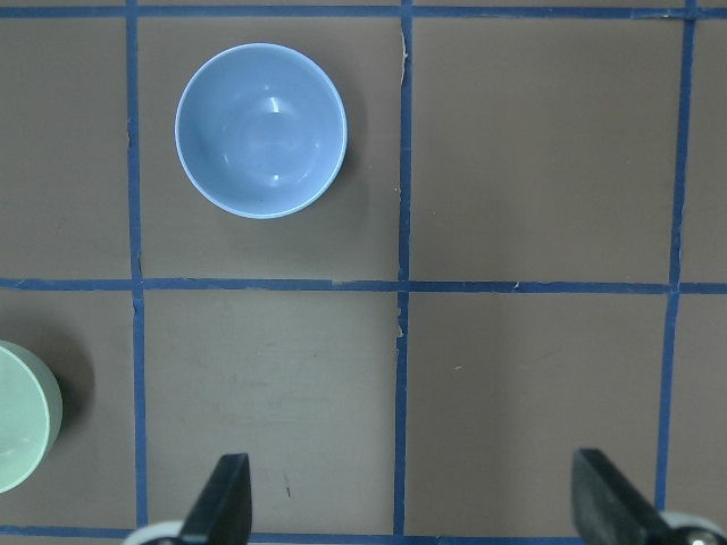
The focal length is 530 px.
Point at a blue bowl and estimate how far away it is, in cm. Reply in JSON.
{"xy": [260, 128], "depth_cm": 45.6}
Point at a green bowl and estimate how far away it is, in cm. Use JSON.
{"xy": [17, 413], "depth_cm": 47.9}
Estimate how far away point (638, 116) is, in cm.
45.9
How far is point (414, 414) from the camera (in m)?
0.483
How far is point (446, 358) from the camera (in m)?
0.479
